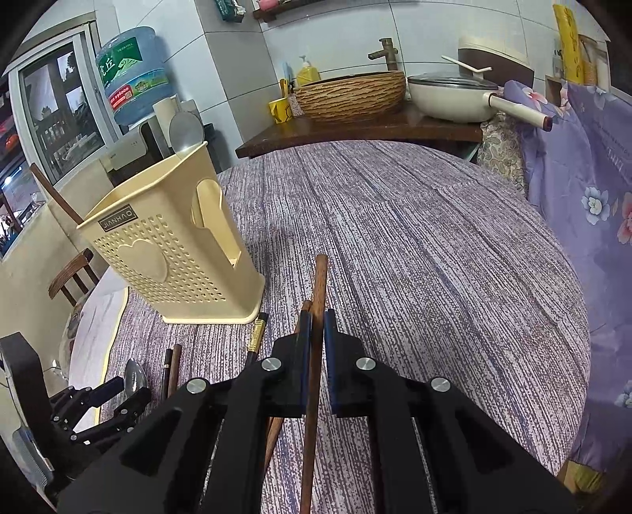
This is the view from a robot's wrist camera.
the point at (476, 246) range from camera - 21.7 centimetres
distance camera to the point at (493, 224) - 23.2 centimetres
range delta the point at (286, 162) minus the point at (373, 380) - 43.2 centimetres
